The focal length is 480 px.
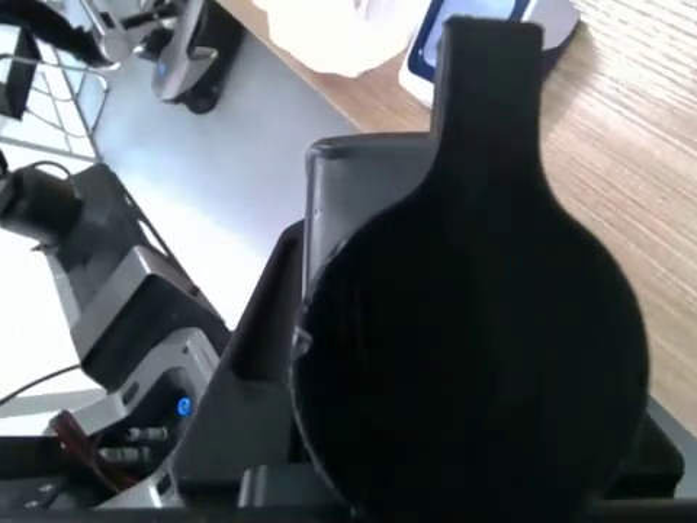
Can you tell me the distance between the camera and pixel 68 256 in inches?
23.75

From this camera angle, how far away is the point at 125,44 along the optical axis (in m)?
1.73

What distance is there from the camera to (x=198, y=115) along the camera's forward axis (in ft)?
6.69

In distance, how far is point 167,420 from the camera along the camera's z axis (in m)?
0.48

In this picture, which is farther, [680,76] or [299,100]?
[299,100]

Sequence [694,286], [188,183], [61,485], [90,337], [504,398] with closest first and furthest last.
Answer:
[504,398] → [694,286] → [61,485] → [90,337] → [188,183]

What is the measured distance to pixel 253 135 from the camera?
1776mm

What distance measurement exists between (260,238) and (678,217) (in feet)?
4.90

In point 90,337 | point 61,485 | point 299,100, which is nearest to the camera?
point 61,485

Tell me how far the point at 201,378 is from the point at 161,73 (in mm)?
1645

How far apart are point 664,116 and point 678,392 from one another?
0.552 feet

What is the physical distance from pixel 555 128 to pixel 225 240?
1608 millimetres

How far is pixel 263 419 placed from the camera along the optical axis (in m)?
0.07

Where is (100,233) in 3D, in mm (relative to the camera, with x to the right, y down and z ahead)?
(-311, -36, 589)

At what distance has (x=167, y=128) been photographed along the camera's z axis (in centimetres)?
223.4

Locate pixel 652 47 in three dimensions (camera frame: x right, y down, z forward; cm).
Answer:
(19.5, -13.8, 30.1)

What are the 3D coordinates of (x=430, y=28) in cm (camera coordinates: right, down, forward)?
(6.1, -17.3, 35.0)

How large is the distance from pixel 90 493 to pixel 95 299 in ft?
0.70

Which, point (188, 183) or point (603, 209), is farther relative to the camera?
point (188, 183)

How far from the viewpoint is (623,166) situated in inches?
12.03

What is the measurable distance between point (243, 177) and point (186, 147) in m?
0.48

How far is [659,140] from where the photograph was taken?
29.4cm

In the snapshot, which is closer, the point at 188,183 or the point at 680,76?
the point at 680,76
